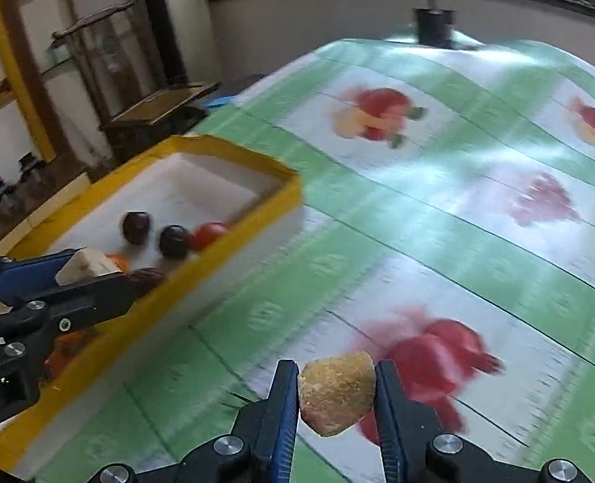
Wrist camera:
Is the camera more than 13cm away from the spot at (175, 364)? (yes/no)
Yes
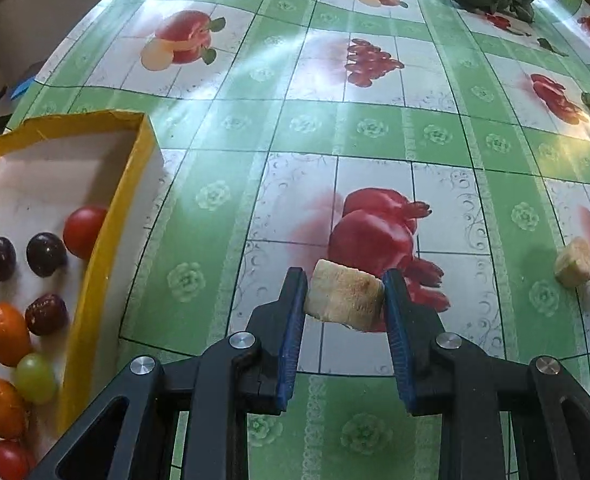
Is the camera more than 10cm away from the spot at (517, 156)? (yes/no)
Yes
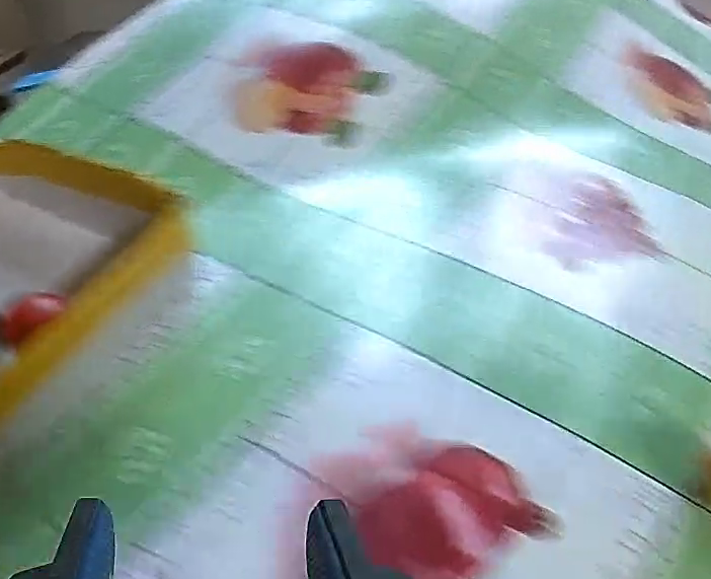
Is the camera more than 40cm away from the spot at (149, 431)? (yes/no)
No
